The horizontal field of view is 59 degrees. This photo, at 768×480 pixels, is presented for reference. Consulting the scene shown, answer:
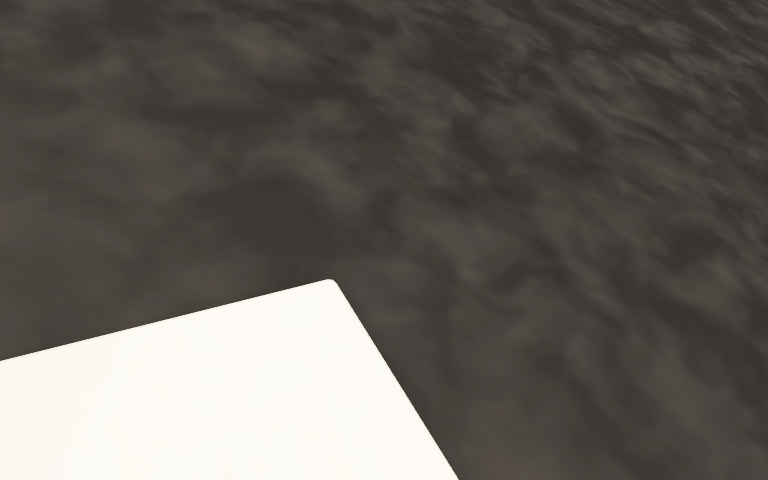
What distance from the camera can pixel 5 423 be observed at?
0.20 metres

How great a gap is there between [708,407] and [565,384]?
0.07 meters

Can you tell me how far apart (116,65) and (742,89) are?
496mm

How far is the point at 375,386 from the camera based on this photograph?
24.3 centimetres

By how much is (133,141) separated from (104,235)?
0.06 m

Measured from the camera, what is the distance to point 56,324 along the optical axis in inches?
9.07

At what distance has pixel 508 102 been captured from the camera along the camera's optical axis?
43.4cm

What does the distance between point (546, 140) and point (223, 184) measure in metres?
0.21

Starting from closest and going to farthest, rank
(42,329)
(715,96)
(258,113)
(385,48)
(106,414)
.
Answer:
(106,414) < (42,329) < (258,113) < (385,48) < (715,96)

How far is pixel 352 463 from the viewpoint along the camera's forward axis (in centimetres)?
22.0

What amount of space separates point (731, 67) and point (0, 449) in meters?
0.62

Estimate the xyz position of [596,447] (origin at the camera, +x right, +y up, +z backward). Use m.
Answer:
(0.083, -0.081, -0.263)

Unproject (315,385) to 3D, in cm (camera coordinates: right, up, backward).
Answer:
(-2.4, -5.1, -23.6)

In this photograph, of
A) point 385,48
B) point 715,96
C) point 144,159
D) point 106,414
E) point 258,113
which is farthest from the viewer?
point 715,96

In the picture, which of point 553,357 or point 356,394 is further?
point 553,357

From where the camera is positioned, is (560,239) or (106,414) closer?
(106,414)

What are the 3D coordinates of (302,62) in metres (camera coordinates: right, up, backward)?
(-0.047, 0.103, -0.393)

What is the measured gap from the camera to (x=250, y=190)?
0.30 meters

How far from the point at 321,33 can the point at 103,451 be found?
299mm

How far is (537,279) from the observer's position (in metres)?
0.32

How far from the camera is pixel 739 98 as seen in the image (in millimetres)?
555

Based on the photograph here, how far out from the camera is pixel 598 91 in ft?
1.59

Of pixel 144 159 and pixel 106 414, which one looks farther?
pixel 144 159
